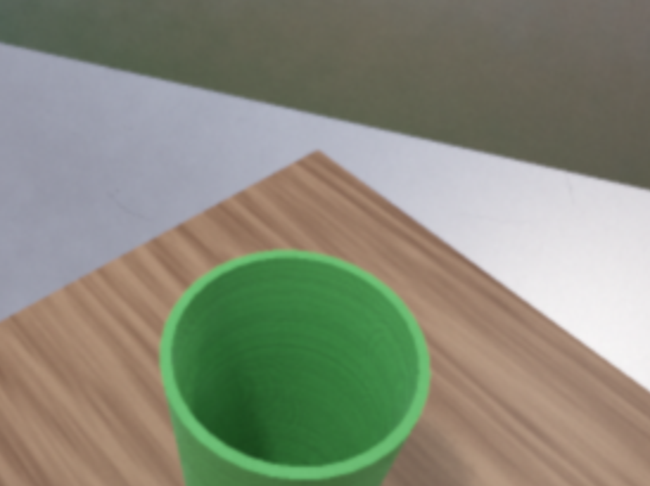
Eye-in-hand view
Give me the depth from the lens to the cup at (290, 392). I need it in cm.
28.6 cm
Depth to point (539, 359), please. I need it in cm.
37.3 cm
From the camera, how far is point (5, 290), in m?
0.363 m
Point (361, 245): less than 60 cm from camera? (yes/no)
yes
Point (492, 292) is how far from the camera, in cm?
39.8 cm
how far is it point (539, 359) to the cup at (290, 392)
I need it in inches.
5.6 in
